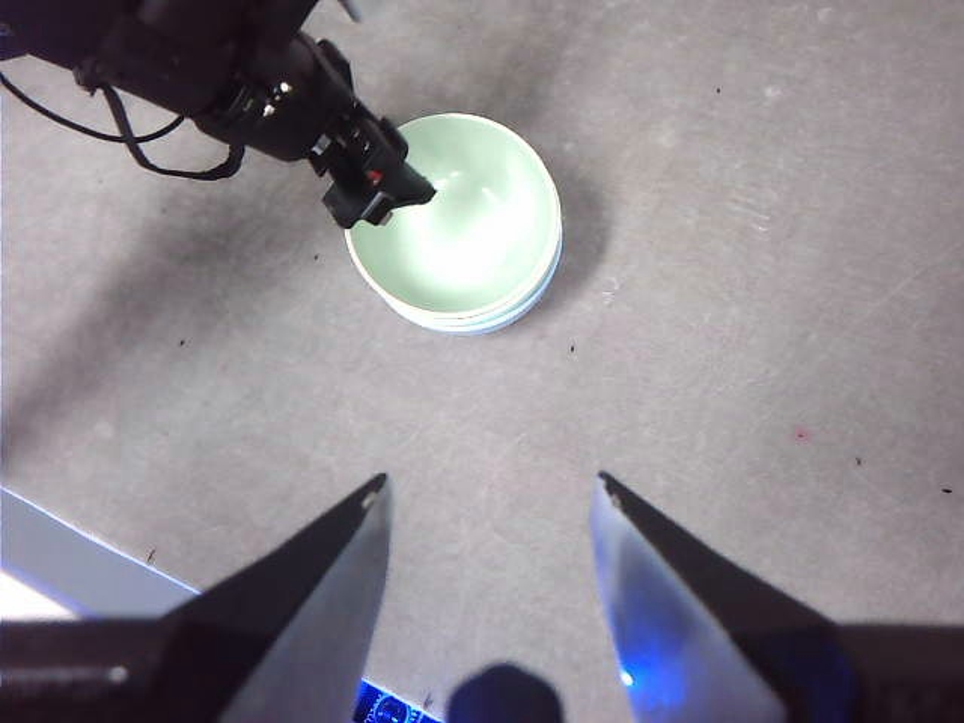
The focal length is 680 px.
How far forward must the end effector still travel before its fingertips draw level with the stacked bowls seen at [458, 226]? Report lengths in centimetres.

39.0 centimetres

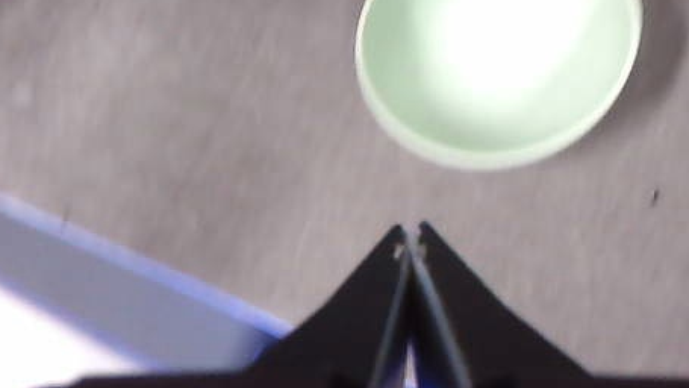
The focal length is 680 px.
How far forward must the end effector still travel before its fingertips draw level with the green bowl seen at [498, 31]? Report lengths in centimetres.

25.8 centimetres

